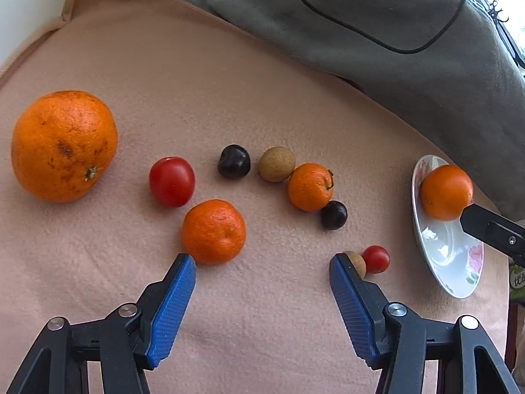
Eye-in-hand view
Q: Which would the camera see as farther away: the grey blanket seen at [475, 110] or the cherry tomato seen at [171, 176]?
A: grey blanket
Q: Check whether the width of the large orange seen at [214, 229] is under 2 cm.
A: No
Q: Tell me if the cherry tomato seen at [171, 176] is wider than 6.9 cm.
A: No
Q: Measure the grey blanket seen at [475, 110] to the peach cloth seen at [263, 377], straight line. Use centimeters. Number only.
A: 36
